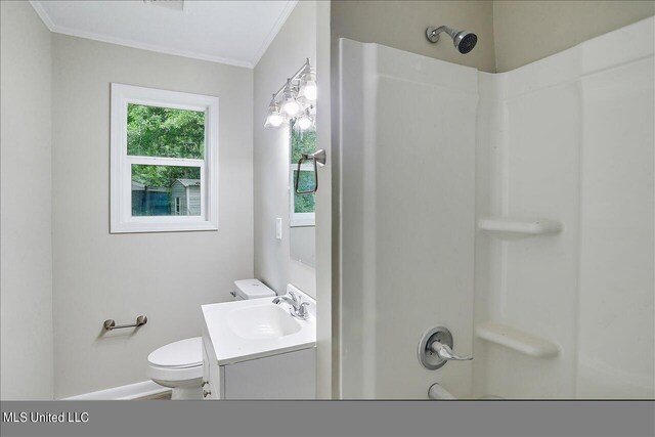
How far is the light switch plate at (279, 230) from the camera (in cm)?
155.2
